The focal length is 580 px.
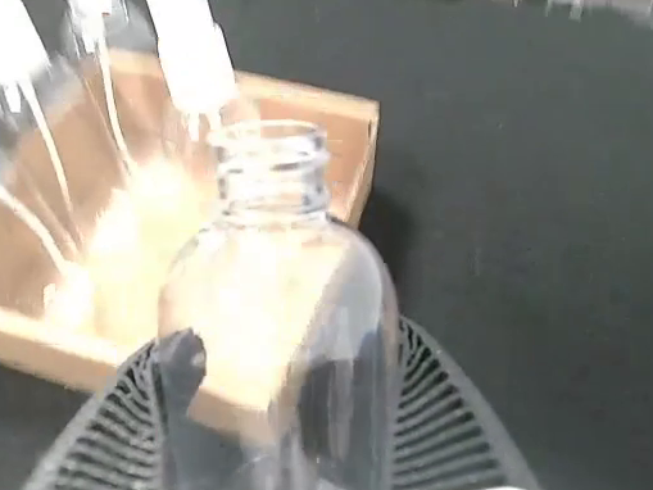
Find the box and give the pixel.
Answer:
(298, 114)

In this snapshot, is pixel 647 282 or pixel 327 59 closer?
pixel 647 282

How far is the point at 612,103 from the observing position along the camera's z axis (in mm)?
336

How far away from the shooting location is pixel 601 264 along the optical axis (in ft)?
0.91

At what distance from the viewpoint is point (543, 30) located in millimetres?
377

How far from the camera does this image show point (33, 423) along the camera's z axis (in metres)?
0.24

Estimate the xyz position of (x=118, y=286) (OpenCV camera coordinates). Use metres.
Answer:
(-0.106, 0.021, 0.294)

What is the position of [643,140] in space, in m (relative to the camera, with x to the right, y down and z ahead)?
(0.169, -0.056, 0.318)

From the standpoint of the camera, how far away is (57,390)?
0.828 feet

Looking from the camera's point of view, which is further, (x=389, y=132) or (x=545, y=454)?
(x=389, y=132)

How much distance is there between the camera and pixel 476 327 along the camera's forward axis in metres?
0.26

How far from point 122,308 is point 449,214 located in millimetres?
170

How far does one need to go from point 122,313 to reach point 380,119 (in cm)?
17.8

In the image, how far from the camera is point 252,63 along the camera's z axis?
1.231 feet

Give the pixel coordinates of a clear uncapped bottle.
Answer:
[277, 327]

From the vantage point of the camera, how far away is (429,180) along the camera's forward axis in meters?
0.31

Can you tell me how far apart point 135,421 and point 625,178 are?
0.28 meters

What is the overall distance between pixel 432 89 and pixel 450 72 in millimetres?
18
